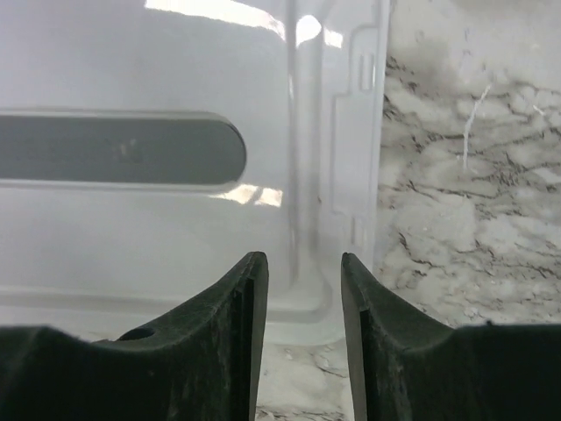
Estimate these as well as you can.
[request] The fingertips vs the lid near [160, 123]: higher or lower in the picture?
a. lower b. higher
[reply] a
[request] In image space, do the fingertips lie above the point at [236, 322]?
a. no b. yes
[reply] b
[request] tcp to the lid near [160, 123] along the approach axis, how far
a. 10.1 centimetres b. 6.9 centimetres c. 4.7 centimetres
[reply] b
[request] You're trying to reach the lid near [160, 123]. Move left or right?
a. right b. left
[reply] b
